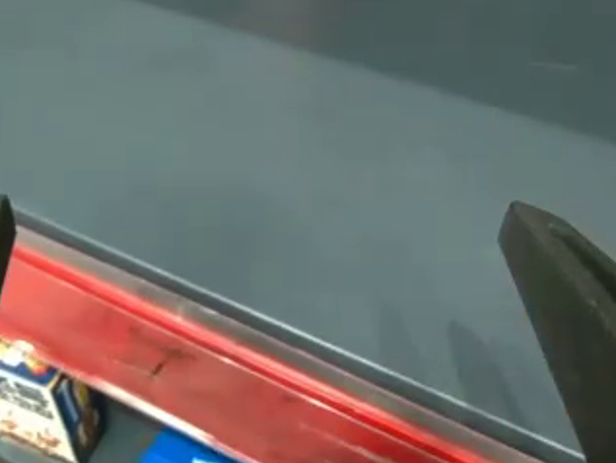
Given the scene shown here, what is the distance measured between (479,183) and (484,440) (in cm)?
7.4

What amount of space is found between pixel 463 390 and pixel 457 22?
13.5 cm

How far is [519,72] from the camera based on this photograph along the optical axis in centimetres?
22.0

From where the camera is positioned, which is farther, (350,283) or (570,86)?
(570,86)

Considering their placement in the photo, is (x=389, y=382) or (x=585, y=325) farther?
(x=389, y=382)

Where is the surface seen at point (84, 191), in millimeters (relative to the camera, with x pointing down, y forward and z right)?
(-11, 167, -61)

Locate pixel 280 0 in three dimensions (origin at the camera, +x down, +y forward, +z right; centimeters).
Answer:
(-8.1, 22.5, -1.0)

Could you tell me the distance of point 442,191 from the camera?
0.613 ft

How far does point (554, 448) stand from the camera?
0.151 metres

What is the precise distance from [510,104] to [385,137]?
0.045 m

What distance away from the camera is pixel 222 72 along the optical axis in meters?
0.200

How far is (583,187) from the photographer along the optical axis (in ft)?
0.641

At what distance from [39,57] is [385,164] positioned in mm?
113

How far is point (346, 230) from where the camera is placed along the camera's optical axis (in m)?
0.174

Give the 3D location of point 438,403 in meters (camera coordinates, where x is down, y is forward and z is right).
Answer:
(0.040, 0.152, 0.029)

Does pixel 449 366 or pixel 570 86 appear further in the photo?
pixel 570 86

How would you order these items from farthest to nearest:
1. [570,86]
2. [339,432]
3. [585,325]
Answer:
[570,86], [339,432], [585,325]

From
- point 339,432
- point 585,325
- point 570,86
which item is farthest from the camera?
point 570,86

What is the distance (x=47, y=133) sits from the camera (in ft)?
0.578

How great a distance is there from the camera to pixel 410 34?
0.736 feet

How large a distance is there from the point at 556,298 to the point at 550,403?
0.191ft

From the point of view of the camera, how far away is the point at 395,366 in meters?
0.155

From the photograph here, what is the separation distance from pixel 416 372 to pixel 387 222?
4.3cm
